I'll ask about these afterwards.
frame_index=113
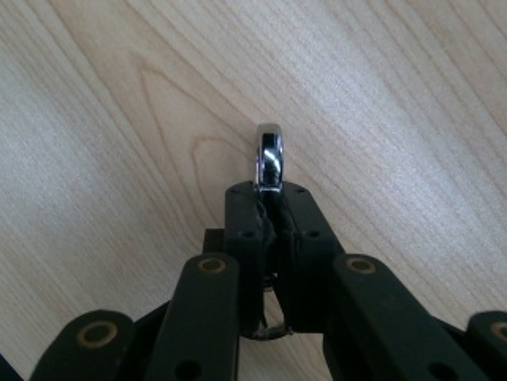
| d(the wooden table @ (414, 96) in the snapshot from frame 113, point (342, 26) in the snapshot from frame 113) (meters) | 0.031 |
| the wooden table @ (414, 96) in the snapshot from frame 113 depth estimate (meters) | 0.110 |
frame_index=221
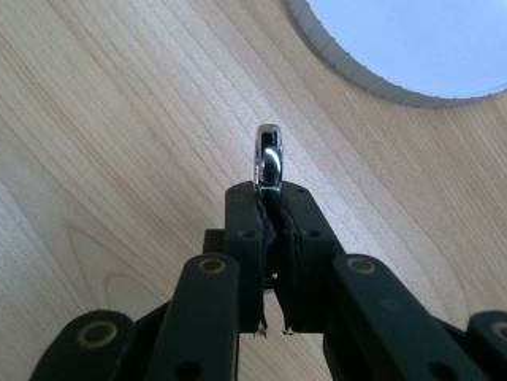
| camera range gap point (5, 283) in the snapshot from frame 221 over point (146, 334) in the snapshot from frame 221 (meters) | 0.083 |
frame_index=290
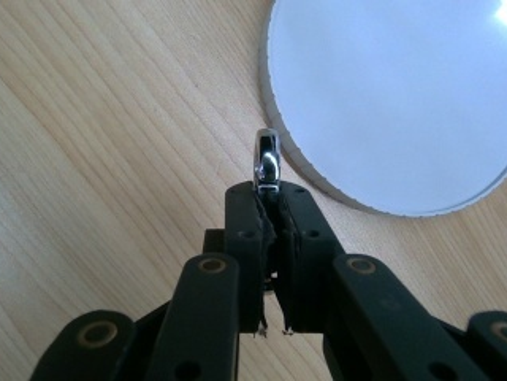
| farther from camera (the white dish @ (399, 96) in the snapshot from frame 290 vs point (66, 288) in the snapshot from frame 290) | white dish @ (399, 96) in the snapshot from frame 290 |
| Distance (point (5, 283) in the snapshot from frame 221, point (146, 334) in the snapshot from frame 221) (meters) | 0.124 |
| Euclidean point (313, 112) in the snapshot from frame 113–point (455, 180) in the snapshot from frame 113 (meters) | 0.051 |
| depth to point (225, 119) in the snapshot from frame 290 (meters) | 0.184 |
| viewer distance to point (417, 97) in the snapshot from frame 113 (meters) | 0.110 |
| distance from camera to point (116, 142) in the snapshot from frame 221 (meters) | 0.157 |
